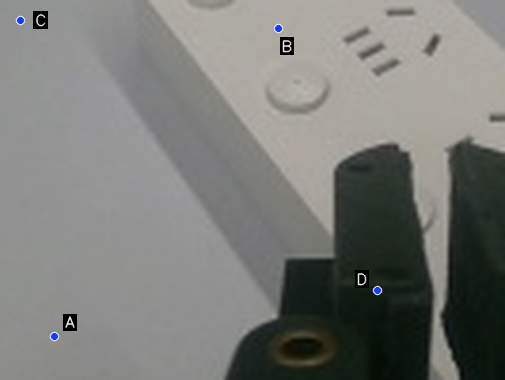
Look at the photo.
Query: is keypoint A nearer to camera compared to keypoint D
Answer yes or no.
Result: No.
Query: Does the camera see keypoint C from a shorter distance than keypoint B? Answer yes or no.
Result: No.
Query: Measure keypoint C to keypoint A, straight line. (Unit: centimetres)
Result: 10.9 centimetres.
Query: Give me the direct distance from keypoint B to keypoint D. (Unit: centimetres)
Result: 15.1 centimetres.
